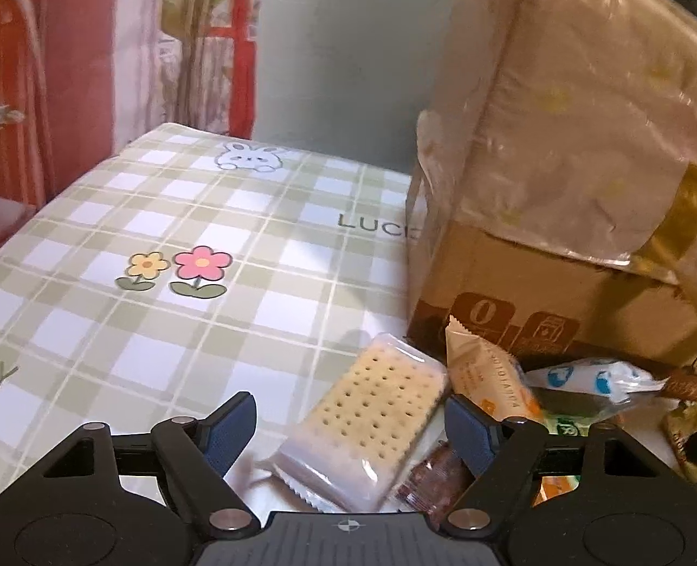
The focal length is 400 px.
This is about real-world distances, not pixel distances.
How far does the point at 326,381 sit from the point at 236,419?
10.1 centimetres

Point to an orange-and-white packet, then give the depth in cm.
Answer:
(487, 377), 18.4 cm

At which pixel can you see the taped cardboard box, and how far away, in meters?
[574,198], 0.161 meters

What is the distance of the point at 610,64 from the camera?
121mm

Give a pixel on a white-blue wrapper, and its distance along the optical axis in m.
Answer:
(593, 379), 0.169 m

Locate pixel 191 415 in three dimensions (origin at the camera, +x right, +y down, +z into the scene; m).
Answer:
(-0.077, 0.064, 0.182)

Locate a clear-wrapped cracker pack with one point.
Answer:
[370,425]

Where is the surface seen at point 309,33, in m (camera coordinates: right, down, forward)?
(-0.109, -0.707, 0.989)

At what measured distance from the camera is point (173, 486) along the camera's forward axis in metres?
0.07

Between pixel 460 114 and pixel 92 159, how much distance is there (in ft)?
1.35

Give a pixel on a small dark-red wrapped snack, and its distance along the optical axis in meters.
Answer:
(433, 482), 0.172 meters

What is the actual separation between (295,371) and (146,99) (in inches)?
17.30

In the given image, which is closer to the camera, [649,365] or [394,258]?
[649,365]

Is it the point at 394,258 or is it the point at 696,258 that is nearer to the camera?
the point at 696,258

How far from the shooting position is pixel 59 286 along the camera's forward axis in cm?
22.5

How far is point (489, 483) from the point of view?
2.69 inches

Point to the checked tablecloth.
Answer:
(86, 284)

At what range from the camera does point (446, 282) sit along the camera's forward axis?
206mm

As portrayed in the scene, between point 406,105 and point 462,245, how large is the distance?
4.470 feet

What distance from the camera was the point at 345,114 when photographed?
1.25 metres

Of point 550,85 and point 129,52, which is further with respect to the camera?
point 129,52

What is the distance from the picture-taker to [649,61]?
0.11 meters

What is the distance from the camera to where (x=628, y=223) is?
0.16m
